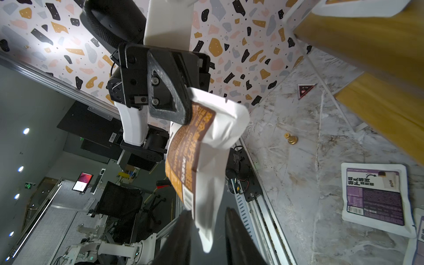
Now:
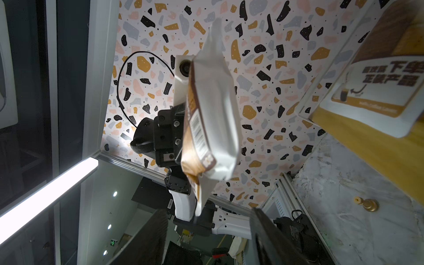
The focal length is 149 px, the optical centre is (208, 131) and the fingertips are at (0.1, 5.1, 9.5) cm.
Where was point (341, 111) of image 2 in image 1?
[333, 13]
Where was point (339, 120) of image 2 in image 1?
[325, 27]
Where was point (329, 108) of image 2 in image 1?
[319, 14]
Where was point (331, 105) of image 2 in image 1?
[324, 9]
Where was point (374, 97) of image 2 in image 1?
out of view
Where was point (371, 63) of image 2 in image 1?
out of view
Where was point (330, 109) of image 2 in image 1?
[321, 15]
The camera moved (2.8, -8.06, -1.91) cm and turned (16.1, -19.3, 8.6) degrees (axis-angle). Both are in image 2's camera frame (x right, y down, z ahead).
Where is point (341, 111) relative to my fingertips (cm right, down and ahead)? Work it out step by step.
Match in image 1: (333, 13)
Lens distortion: small
With the camera's turn undone = (333, 13) rotated by (-16.1, 19.3, -8.6) degrees = (385, 19)
Shift in y = 19 − 111 = -92 px
Pixels from centre = 19 − 131 = -112 px
Depth = (focal length × move down − pixels from centre × move ahead) / shift = (149 × (-8.06) − (-112) × (-1.91)) / (-92) = (-1200.94 − 213.92) / (-92) = -1414.86 / (-92) = 15.4 cm
Right of the camera = (x − centre x) × depth / focal length = (341 − 208) × 15.4 / 149 = 13.7 cm
Down from the camera = (y − centre y) × depth / focal length = (111 − 131) × 15.4 / 149 = -2.1 cm
From the fingertips = (right, down, depth) − fingertips = (13.7, -2.1, 15.4) − (0.1, 5.1, 9.5) = (13.6, -7.2, 5.9) cm
Would the fingertips close on that exact spot? no
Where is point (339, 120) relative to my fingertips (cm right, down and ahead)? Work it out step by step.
Match in image 1: (325, 27)
Lens distortion: small
With the camera's turn undone = (325, 27) rotated by (-16.1, 19.3, -8.6) degrees = (380, 34)
Shift in y = 34 − 120 = -86 px
Pixels from centre = 34 − 131 = -97 px
Depth = (focal length × move down − pixels from centre × move ahead) / shift = (149 × (-8.06) − (-97) × (-1.91)) / (-86) = (-1200.94 − 185.27) / (-86) = -1386.21 / (-86) = 16.1 cm
Right of the camera = (x − centre x) × depth / focal length = (339 − 208) × 16.1 / 149 = 14.2 cm
Down from the camera = (y − centre y) × depth / focal length = (120 − 131) × 16.1 / 149 = -1.2 cm
From the fingertips = (right, down, depth) − fingertips = (14.2, -1.2, 16.1) − (0.1, 5.1, 9.5) = (14.1, -6.3, 6.6) cm
Would the fingertips close on that exact spot? no
